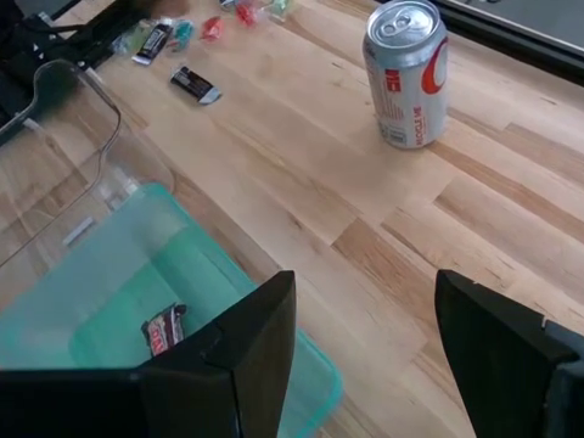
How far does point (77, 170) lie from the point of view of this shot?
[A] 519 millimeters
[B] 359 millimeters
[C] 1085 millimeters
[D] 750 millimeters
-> [A] 519 millimeters
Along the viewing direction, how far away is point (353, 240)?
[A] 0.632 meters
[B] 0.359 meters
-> [B] 0.359 meters
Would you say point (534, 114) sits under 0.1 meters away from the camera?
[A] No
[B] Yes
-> [A] No
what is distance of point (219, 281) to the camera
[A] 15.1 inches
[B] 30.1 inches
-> [A] 15.1 inches
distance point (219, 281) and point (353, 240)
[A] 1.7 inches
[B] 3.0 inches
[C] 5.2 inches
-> [C] 5.2 inches
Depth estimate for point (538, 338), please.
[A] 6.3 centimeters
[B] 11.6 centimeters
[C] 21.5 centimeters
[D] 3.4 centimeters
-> [A] 6.3 centimeters
